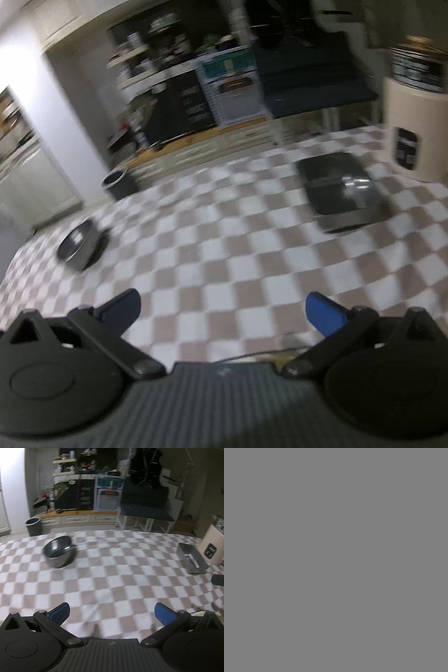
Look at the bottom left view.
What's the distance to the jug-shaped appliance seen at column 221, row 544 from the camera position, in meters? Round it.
roughly 0.40 m

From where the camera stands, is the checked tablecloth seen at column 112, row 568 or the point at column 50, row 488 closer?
the checked tablecloth seen at column 112, row 568

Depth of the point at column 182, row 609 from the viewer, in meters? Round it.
roughly 0.29 m

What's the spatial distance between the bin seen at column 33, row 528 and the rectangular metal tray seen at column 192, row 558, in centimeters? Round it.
roughly 185 cm

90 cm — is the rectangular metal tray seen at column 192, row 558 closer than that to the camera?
yep

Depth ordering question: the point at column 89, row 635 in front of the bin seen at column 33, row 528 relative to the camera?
yep

